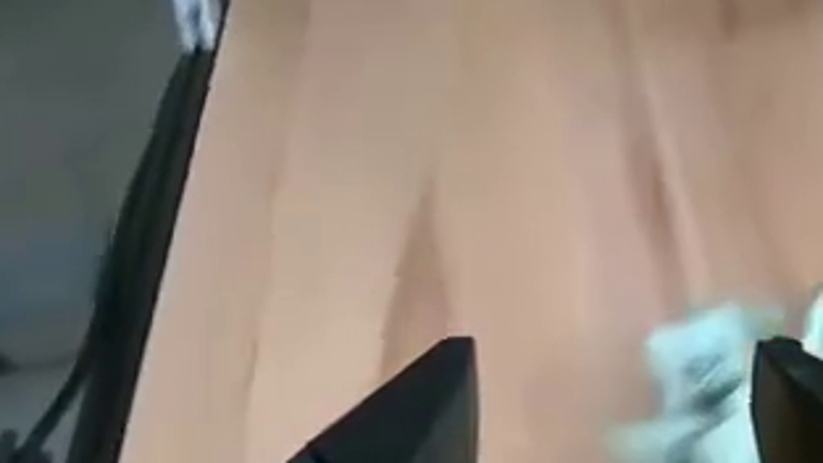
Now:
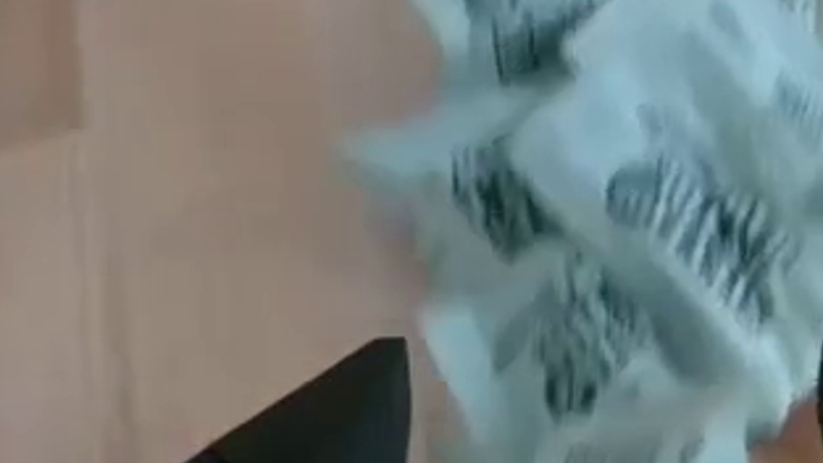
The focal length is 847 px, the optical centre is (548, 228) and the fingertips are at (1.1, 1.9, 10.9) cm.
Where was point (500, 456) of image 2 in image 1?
out of view
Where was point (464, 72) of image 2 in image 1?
[680, 415]
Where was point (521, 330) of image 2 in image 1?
out of view
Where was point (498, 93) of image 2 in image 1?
[692, 418]
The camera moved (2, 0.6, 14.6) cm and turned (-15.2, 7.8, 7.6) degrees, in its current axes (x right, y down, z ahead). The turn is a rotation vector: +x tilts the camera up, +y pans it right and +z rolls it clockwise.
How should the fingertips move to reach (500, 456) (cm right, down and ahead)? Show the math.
In image 1: out of view, so can't triangulate
Depth by eye ≈ 12.9 cm
Right of the camera = (x - centre x) * depth / focal length = (500 - 548) * 12.9 / 847 = -0.7 cm
Down from the camera = (y - centre y) * depth / focal length = (456 - 228) * 12.9 / 847 = 3.5 cm
Offset = (right, down, depth) - fingertips = (-0.7, 3.5, 12.9) - (1.1, 1.9, 10.9) = (-1.8, 1.6, 2.0) cm
Between the fingers? no
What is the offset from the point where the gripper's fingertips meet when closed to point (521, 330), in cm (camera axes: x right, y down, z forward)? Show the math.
In image 1: out of view, so can't triangulate
Depth by eye ≈ 13.0 cm
Right of the camera = (x - centre x) * depth / focal length = (521 - 548) * 13.0 / 847 = -0.4 cm
Down from the camera = (y - centre y) * depth / focal length = (330 - 228) * 13.0 / 847 = 1.6 cm
Offset = (right, down, depth) - fingertips = (-0.4, 1.6, 13.0) - (1.1, 1.9, 10.9) = (-1.5, -0.3, 2.1) cm
Between the fingers? no
